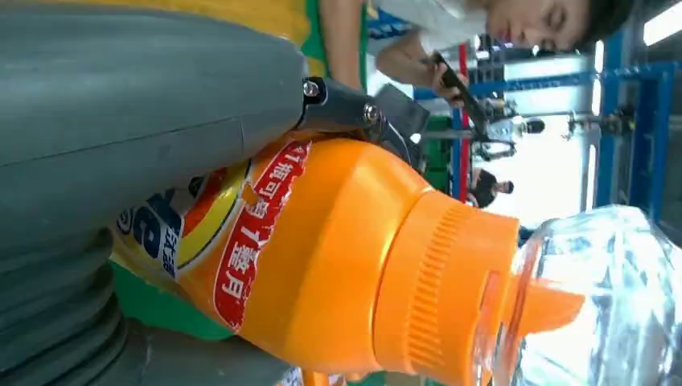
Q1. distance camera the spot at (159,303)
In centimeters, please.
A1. 34.5

